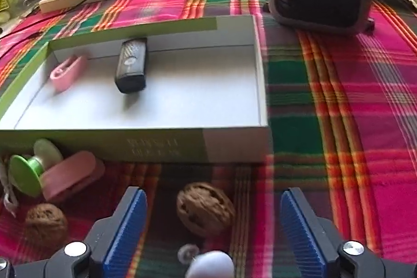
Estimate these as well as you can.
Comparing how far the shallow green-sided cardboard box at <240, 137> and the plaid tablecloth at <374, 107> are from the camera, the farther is the plaid tablecloth.
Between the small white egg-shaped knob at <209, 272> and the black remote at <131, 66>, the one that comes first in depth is the small white egg-shaped knob.
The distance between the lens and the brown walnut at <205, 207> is 0.139m.
